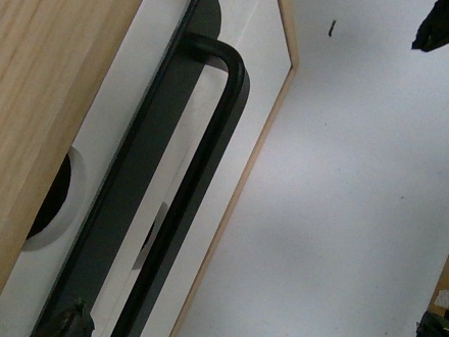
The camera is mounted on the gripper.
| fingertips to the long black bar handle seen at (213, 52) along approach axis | 10 cm. |
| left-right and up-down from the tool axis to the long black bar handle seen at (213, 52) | Left 1 cm, up 5 cm. |
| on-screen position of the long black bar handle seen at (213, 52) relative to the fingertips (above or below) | Above. |
